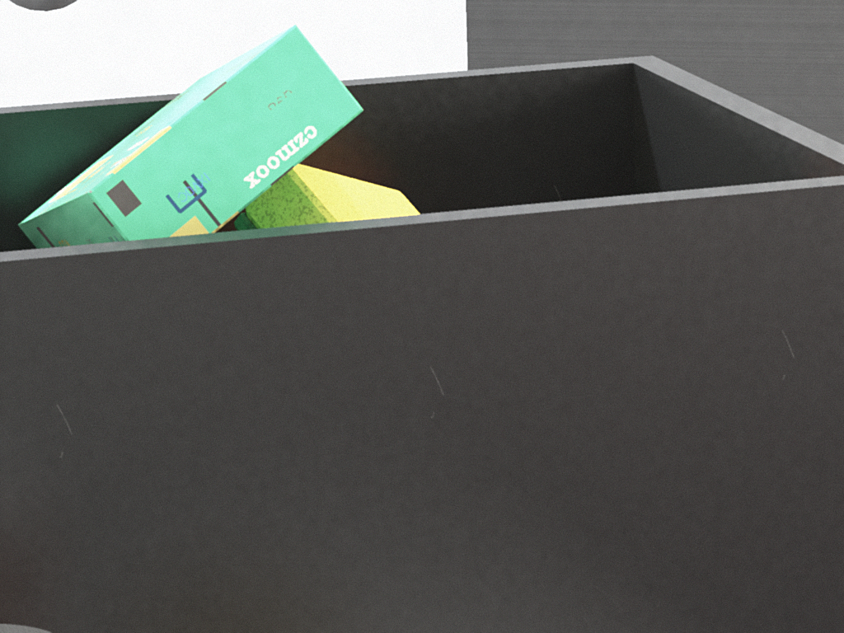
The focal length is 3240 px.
which farther pixel (531, 190) vs pixel (497, 583) = pixel (531, 190)
depth to the box at (203, 151) (inches) = 42.2
nearer item, pixel (799, 116) vs pixel (500, 461) = pixel (500, 461)
camera depth of pixel (182, 130) (inches) = 42.2
estimated depth of pixel (148, 470) (inches) = 40.3
viewer distance to pixel (235, 467) (inches) = 40.6
distance the box at (203, 151) to pixel (799, 116) (inches) = 60.7
direct distance pixel (148, 470)–pixel (235, 467) (inches) = 1.1
